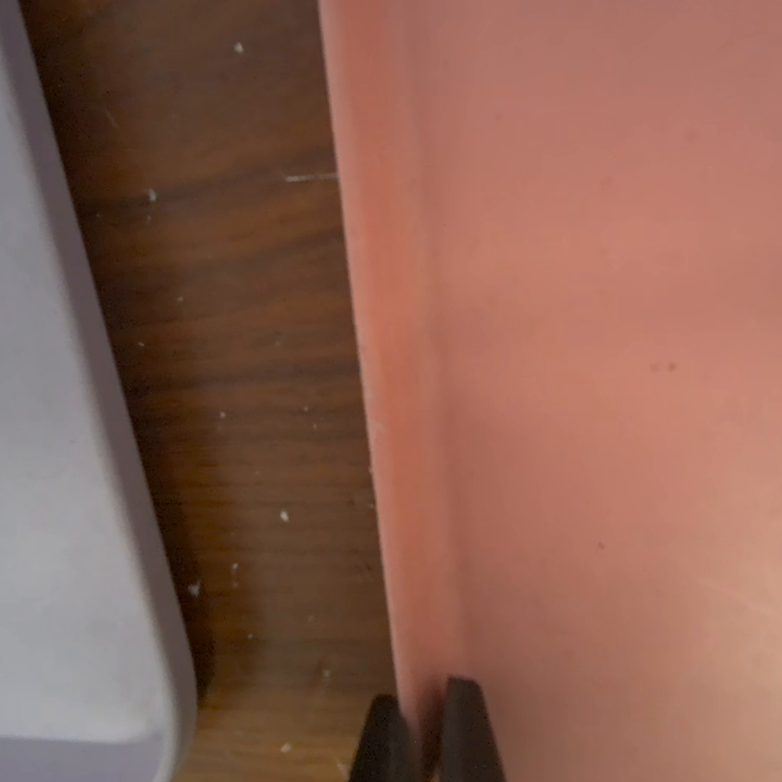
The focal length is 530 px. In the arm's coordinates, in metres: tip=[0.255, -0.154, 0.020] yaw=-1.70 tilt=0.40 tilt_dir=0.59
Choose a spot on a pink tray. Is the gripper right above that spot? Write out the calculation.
Pink tray: pixel (744, 148)
Spot straight below the gripper: (402, 650)
Offset right in the image ≈ 0.049 m
Offset up in the image ≈ 0.082 m
Image right, in the arm's axes = (cos(yaw), sin(yaw)) = (cos(-1.70), sin(-1.70)) = (-0.129, -0.992)
Image up, in the arm's axes = (-sin(yaw), cos(yaw)) = (0.992, -0.129)
Move = offset right × image right + offset up × image up = 0.049 × (-0.129, -0.992) + 0.082 × (0.992, -0.129) = (0.075, -0.059) m
New position = tip + move = (0.255, -0.154) + (0.075, -0.059) = (0.330, -0.213) m
Distance to move = √(0.075² + (-0.059)²) = 0.095 m
Lined up (within 0.02 m)? 0.095 ≥ 0.02, so no
